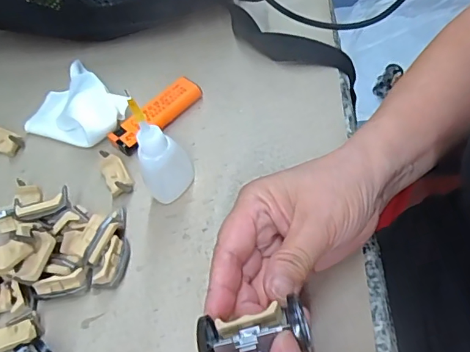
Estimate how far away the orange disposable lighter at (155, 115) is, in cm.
38.2
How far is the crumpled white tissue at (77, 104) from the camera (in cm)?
38.8
